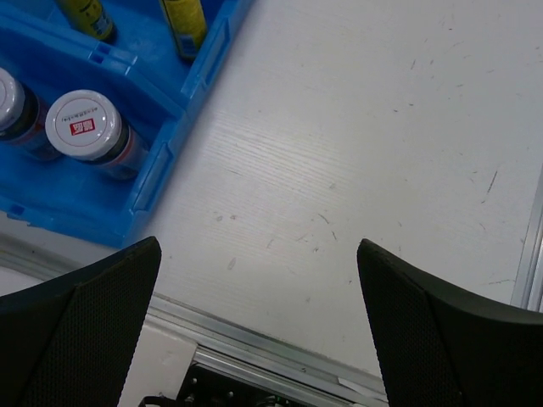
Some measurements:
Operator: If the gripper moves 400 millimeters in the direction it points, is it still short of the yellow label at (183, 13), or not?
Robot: no
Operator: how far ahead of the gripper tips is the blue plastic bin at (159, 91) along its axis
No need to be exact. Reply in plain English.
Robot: Along the gripper's pointing direction, the blue plastic bin at (159, 91) lies ahead of the fingertips by 188 millimeters.
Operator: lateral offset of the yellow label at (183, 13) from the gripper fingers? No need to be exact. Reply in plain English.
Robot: The sideways correction needed to align the end effector with the yellow label at (183, 13) is 80 millimeters to the left.
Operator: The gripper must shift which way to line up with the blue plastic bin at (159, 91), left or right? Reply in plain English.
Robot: In this image, the blue plastic bin at (159, 91) sits on the gripper's left.
